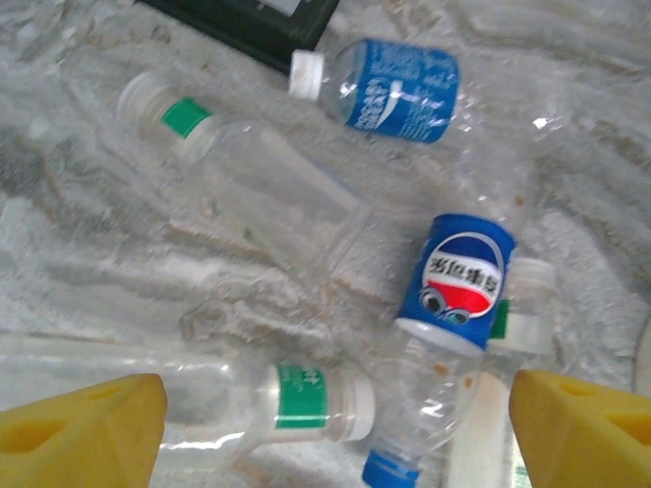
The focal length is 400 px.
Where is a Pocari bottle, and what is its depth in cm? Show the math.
Pixel: (382, 86)
Opposite edges: (375, 132), (390, 42)
Size in the image = √((390 - 375)² + (132 - 42)²) = 91 px
True size ≈ 5.9 cm
Depth = focal length × true size / size in the image = 400 × 5.9 / 91 = 25.9 cm
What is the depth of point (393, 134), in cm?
28.7
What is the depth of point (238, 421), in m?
0.200
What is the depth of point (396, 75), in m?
0.258
